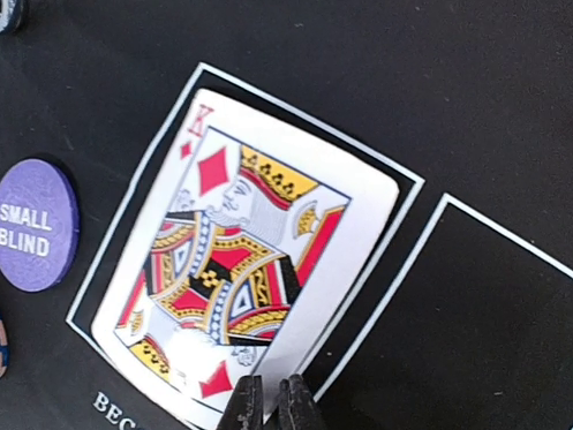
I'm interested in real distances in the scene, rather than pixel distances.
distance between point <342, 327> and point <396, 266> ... 20 mm
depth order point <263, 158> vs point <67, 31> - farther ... Point <67, 31>
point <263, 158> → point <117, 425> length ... 99 mm
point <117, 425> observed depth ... 110 mm
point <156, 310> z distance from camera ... 103 mm
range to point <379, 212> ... 91 mm
